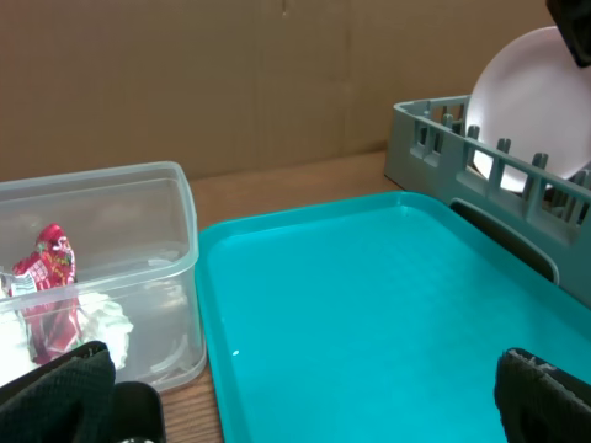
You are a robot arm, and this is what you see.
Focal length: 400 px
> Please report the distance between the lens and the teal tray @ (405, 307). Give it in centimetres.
~35.2 centimetres
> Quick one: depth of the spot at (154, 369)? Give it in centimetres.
~28.5 centimetres
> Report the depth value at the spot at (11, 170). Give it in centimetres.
~53.6 centimetres
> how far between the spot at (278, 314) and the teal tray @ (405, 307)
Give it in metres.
~0.112 metres
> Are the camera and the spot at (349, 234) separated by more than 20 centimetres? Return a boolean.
true
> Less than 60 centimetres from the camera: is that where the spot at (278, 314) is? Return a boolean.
true
